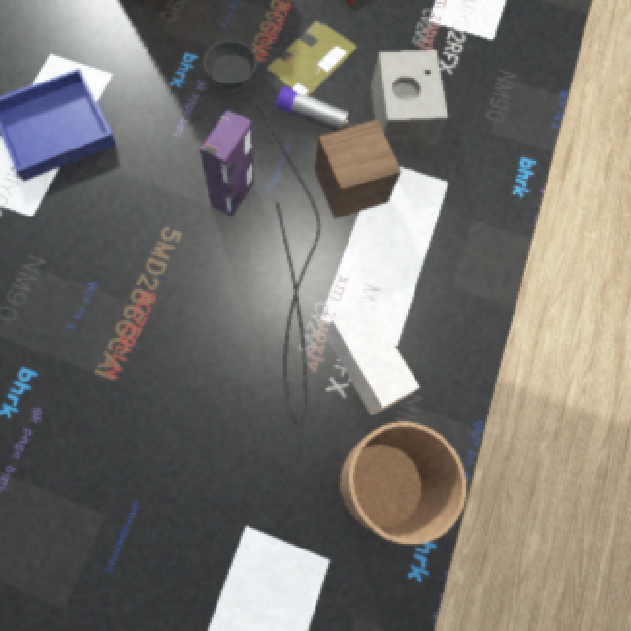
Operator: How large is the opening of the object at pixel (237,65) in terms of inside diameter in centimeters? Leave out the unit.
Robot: 5.0
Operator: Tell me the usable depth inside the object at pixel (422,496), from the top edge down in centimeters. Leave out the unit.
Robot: 9.0
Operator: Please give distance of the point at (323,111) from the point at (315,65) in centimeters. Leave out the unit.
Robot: 7.5
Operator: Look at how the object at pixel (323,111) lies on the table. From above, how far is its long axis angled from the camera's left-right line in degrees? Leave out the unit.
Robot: 25
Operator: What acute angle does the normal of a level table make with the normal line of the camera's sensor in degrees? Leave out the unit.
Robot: 18
